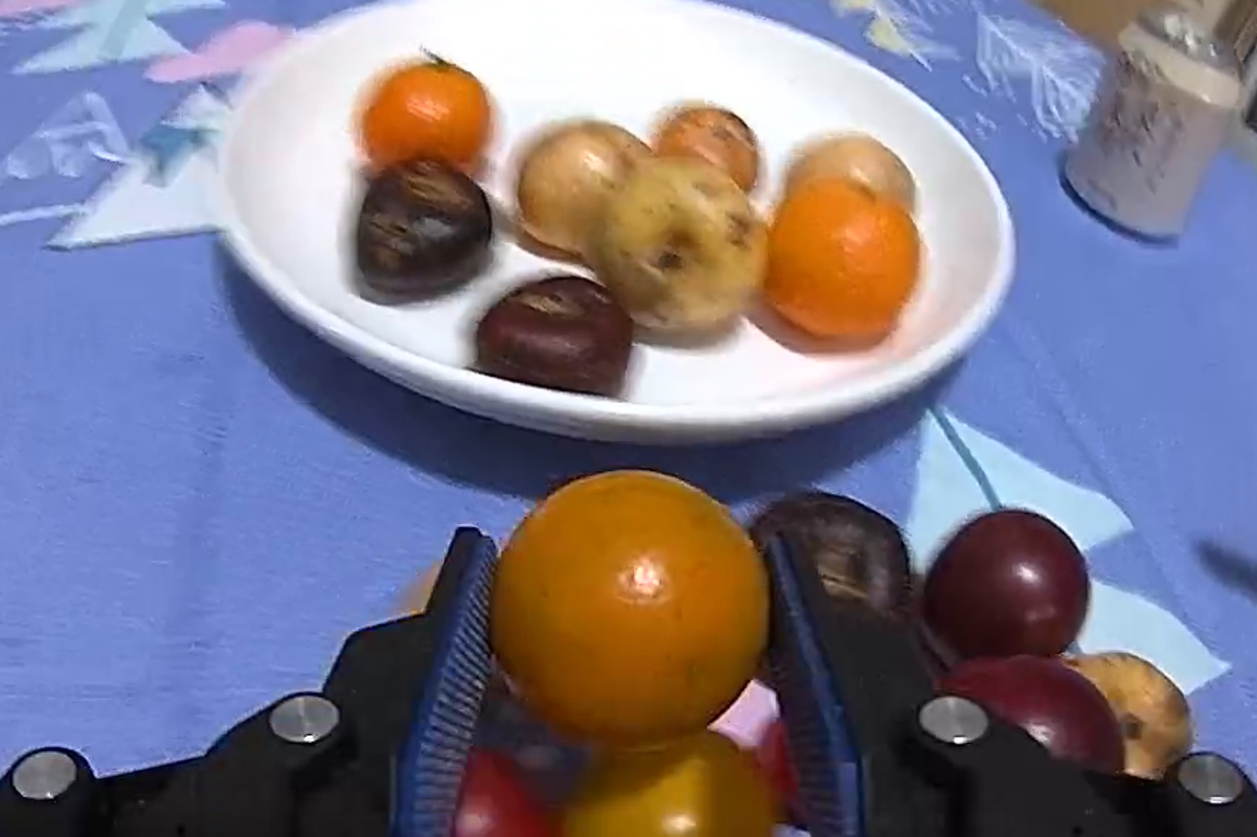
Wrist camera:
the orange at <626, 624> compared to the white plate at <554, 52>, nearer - the orange
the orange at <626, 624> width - 3 cm
